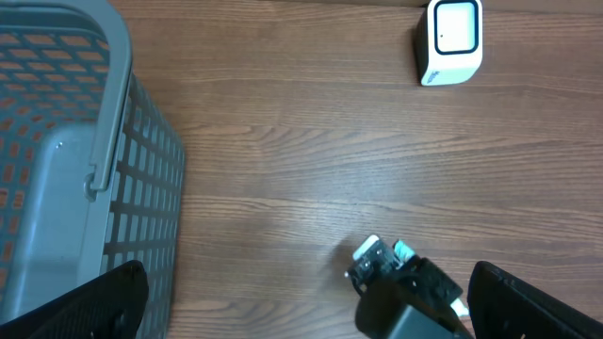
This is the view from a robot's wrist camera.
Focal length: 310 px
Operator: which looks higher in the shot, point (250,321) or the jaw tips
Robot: the jaw tips
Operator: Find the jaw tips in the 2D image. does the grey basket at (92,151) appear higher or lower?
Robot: higher
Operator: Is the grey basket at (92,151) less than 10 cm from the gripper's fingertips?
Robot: no
